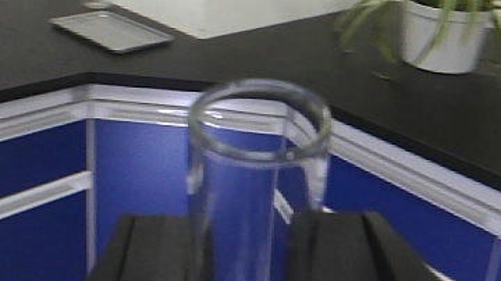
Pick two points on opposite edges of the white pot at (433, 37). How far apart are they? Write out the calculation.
True size ≈ 15.2 cm
Edge pixels: (400, 33), (482, 45)
Size in the image = √((482 − 400)² + (45 − 33)²) = 83 px
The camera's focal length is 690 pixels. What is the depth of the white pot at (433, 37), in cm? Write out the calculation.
Depth = focal length × true size / size in the image = 690 × 15.2 / 83 = 126.4 cm
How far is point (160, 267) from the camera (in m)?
0.098
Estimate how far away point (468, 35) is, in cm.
128.9
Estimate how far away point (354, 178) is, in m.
1.162
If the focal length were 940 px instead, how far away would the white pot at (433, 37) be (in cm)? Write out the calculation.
Depth = focal length × true size / size in the image = 940 × 15.2 / 83 = 172.1 cm
